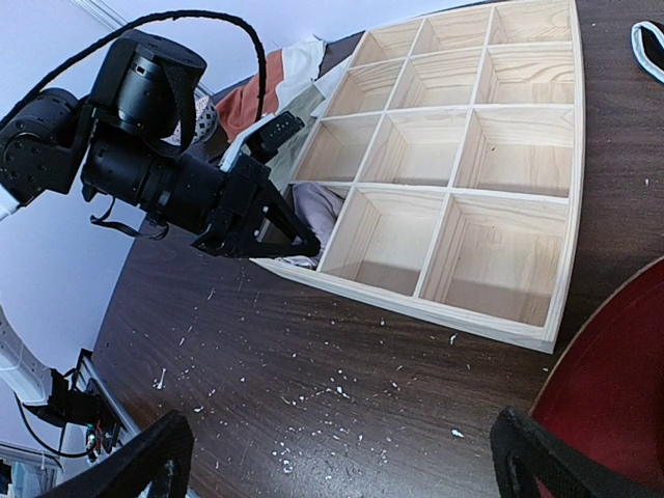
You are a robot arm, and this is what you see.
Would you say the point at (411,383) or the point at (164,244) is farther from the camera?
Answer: The point at (164,244).
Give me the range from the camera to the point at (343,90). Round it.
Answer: 15 in.
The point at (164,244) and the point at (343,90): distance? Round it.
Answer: 16 in.
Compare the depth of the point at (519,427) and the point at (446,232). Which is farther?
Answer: The point at (446,232).
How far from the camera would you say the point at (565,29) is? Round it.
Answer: 11 in.
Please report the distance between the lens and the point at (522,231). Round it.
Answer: 9 in.
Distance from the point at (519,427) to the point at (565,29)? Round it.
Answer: 16 in.
